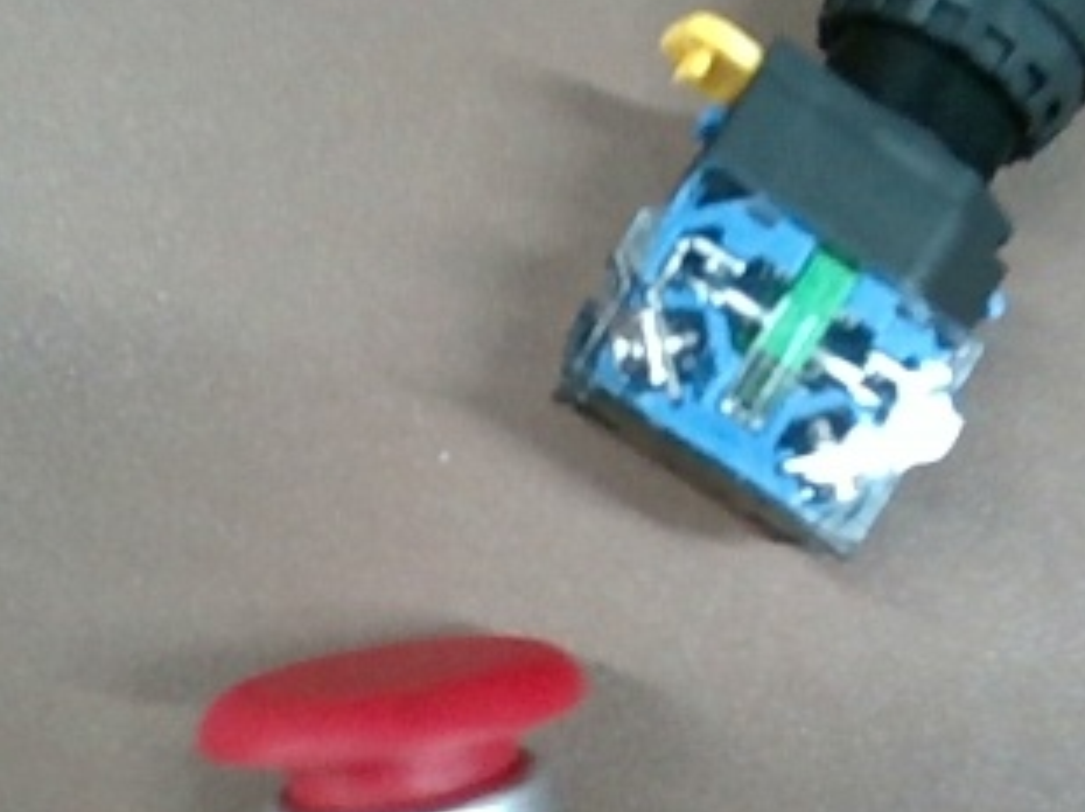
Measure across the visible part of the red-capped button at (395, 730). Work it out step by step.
Real size ≈ 3.6 cm
Endpoints: (214, 761), (576, 701)
Size in the image = sqrt((576 - 214)^2 + (761 - 701)^2) = 367 px
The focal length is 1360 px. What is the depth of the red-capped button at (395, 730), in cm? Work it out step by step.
Depth = focal length * real size / size in the image = 1360 * 3.6 / 367 = 13.3 cm
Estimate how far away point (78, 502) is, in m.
0.15
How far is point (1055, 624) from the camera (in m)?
0.16
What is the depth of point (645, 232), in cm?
12.7
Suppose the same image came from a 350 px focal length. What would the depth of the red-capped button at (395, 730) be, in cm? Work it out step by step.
Depth = focal length * real size / size in the image = 350 * 3.6 / 367 = 3.4 cm
